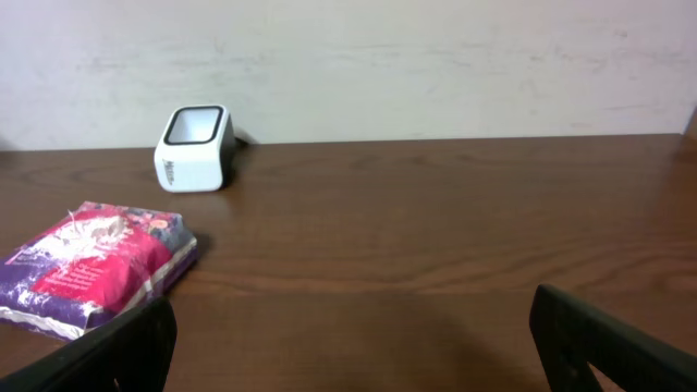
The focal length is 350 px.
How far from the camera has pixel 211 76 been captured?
0.552 metres

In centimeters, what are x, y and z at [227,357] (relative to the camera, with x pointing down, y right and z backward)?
(12.6, -9.2, -27.2)

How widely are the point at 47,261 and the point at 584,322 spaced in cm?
36.4

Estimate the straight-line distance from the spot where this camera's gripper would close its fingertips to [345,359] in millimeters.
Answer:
194

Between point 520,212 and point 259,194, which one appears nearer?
point 520,212

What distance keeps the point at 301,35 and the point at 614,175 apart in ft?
1.595

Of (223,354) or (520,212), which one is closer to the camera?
(223,354)

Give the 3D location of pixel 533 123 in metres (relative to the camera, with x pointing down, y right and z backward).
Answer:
(-0.119, 0.314, -0.587)

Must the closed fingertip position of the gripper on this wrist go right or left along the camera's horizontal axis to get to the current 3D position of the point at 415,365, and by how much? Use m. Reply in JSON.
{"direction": "right", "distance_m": 0.052}

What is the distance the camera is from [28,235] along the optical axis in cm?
41.4

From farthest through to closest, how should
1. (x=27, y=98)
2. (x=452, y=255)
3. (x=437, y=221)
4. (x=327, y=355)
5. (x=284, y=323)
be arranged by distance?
1. (x=27, y=98)
2. (x=437, y=221)
3. (x=452, y=255)
4. (x=284, y=323)
5. (x=327, y=355)

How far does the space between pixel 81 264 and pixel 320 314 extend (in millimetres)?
198

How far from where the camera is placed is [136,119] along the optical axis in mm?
592

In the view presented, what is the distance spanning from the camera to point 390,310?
30.4 centimetres

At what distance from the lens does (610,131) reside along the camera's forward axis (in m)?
0.593

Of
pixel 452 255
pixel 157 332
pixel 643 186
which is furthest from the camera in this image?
pixel 643 186

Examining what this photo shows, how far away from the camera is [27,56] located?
1.777ft

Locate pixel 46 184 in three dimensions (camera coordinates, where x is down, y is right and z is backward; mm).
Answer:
(-15, -447, -523)

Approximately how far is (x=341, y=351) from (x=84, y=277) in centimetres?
20.7

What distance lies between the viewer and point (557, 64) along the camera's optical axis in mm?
537

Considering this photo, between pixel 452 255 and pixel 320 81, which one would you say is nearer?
pixel 452 255

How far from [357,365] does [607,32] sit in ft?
1.902

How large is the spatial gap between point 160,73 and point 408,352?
1.767 ft

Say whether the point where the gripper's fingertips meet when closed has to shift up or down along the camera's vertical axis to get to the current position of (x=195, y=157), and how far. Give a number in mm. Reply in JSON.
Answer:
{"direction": "up", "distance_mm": 83}

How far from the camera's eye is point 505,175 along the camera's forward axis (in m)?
0.495

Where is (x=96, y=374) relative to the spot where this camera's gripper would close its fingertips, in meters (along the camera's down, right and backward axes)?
(-0.001, -0.047, 0.029)

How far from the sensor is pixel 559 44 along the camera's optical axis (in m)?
0.520
